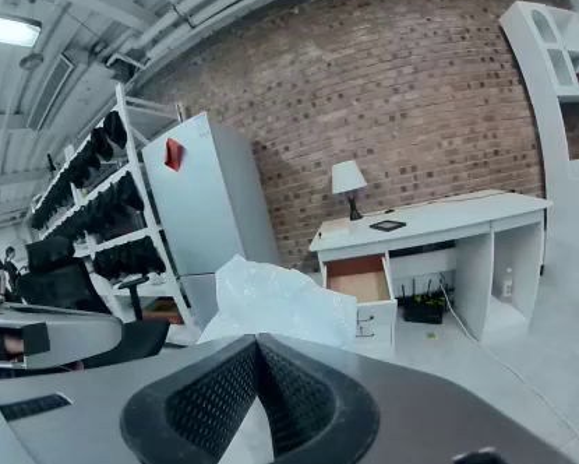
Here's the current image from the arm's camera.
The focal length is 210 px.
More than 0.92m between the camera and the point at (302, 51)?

yep

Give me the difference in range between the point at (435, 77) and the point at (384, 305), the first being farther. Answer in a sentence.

The point at (435, 77) is 0.33m farther back.

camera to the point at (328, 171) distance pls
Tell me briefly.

1.42m, roughly.

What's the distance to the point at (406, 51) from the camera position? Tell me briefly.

1.08m.

